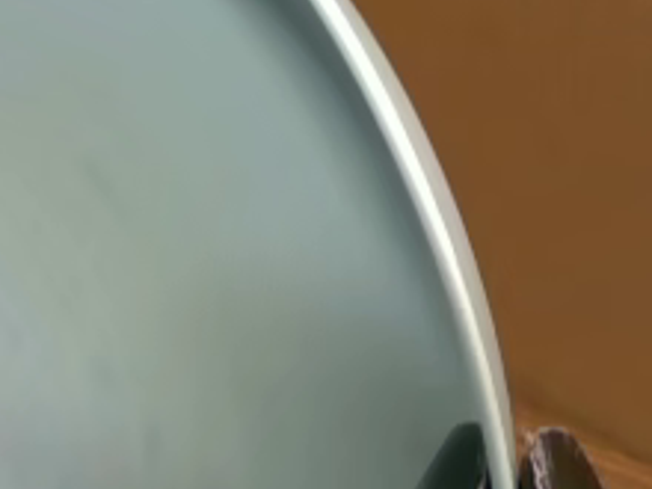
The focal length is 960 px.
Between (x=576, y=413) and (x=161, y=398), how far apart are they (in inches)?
17.08

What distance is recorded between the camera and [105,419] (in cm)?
13.6

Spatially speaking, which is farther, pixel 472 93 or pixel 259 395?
pixel 472 93

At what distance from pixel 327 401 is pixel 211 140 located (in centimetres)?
3.4

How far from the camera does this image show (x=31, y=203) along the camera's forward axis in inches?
5.26

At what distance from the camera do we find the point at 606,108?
0.447m

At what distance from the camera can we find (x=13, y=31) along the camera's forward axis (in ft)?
0.417

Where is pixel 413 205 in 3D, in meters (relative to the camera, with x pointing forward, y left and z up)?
(0.109, -0.010, 0.004)

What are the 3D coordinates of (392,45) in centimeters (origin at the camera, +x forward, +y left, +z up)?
(49.5, -3.5, 10.3)

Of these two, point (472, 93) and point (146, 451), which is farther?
point (472, 93)

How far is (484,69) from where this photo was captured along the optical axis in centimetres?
47.3

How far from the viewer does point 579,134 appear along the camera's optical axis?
460 mm

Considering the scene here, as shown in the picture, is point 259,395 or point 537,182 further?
point 537,182

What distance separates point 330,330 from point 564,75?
0.365 m

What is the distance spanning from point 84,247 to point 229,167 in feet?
0.081

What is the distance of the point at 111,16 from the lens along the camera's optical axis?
0.120 m

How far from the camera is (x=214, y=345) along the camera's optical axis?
0.410ft

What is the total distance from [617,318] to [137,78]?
413mm

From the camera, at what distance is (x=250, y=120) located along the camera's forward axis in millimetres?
116

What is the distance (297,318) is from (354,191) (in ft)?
0.057

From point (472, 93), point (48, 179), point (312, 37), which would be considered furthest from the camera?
point (472, 93)

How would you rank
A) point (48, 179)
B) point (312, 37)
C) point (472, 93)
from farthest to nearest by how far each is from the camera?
point (472, 93) > point (48, 179) > point (312, 37)

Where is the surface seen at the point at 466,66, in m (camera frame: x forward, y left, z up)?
(0.477, -0.071, 0.090)
